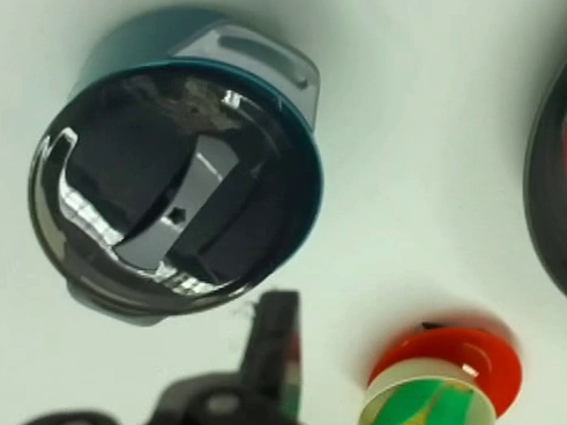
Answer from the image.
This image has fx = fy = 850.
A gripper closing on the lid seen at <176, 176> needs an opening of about 11.9 cm.
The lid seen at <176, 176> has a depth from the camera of 34.5 cm.
